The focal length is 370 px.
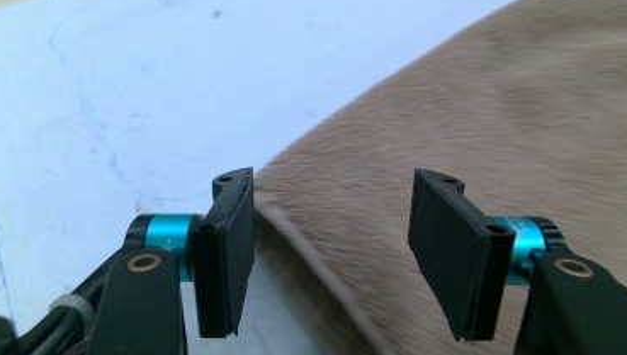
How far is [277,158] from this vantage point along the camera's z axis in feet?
0.517

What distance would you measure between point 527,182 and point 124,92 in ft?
0.650

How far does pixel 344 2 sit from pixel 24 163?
0.651 ft

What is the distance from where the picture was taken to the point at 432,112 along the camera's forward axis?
17.5 cm

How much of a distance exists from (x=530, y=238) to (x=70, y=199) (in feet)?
0.550

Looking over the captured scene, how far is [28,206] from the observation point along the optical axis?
0.152 metres

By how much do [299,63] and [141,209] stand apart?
0.112 m

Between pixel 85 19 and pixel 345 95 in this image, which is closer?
pixel 345 95

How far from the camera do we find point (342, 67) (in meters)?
0.201

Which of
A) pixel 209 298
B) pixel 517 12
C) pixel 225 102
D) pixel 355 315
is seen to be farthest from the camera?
pixel 517 12

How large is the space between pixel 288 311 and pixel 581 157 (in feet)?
0.477

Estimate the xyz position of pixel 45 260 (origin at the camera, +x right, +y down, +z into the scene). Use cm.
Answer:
(-10.5, 3.3, 13.9)

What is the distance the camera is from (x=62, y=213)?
150 millimetres

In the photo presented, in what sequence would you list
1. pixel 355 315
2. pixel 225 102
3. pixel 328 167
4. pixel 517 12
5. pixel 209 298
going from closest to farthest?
pixel 209 298 → pixel 355 315 → pixel 328 167 → pixel 225 102 → pixel 517 12

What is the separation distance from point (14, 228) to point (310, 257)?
12.5cm

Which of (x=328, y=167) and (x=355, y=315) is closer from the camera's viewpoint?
(x=355, y=315)

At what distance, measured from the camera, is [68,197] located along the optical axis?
0.506 feet

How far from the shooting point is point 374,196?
14.4 cm

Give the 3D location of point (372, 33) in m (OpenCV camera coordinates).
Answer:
(0.035, -0.084, 0.217)

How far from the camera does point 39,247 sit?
0.464 feet

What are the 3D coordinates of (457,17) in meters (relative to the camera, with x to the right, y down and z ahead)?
(0.087, -0.096, 0.226)

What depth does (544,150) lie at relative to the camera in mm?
169

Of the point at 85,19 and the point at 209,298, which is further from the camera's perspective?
the point at 85,19
